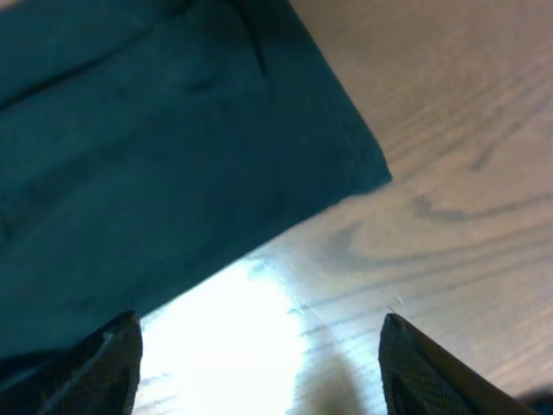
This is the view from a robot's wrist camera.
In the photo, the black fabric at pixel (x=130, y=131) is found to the left of the gripper.
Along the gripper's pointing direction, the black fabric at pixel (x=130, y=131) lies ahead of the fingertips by 0.205m.
